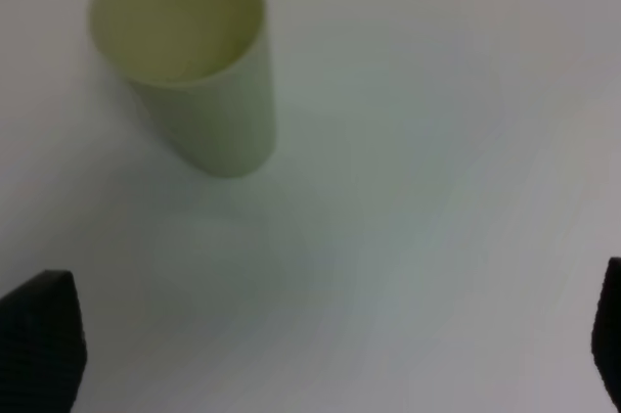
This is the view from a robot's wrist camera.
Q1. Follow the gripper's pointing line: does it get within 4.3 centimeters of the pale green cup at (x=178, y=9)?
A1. No.

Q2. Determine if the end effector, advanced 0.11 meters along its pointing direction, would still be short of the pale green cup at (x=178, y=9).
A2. Yes.

